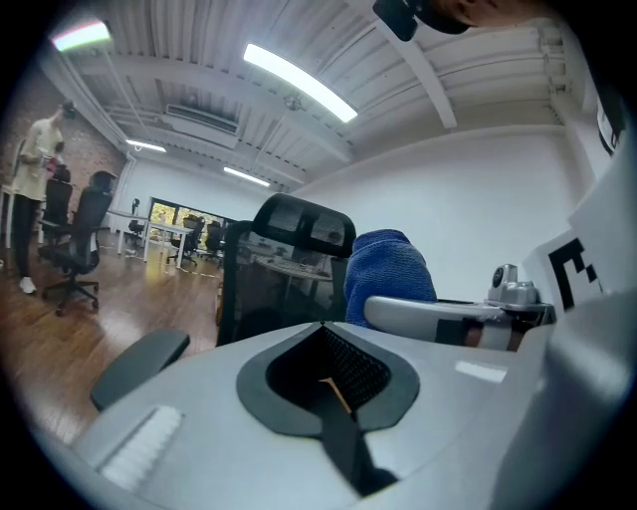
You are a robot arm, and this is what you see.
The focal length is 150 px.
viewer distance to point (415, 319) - 8 centimetres
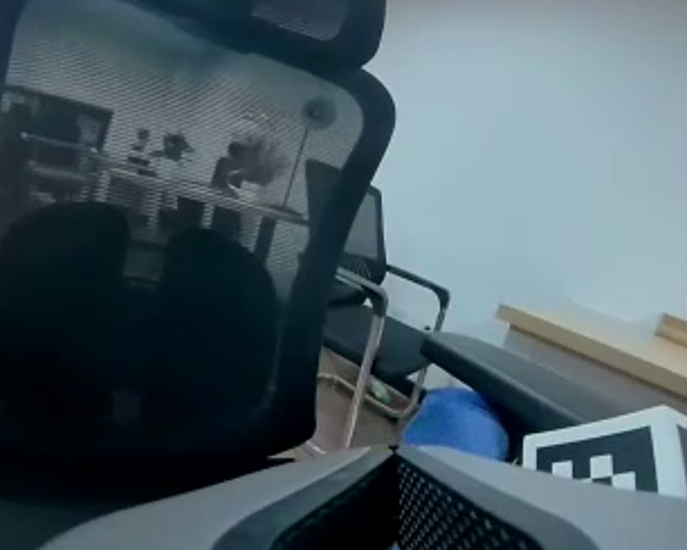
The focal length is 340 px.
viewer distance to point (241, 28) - 34 centimetres
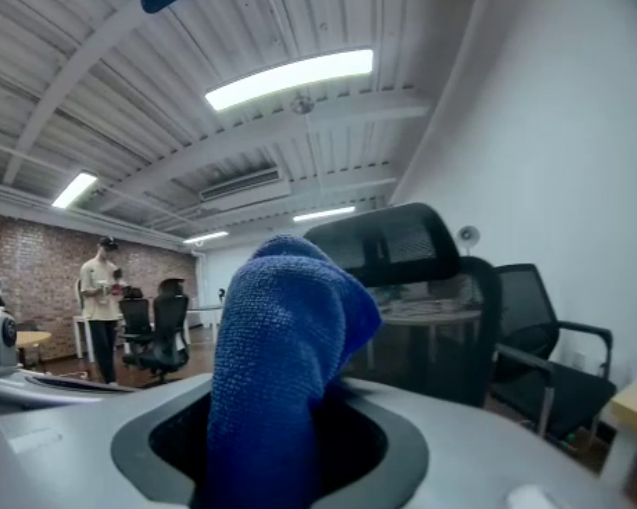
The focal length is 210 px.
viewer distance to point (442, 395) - 35 centimetres
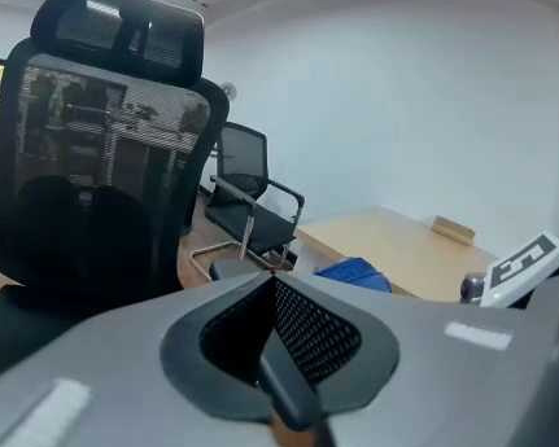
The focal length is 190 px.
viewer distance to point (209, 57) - 221 centimetres
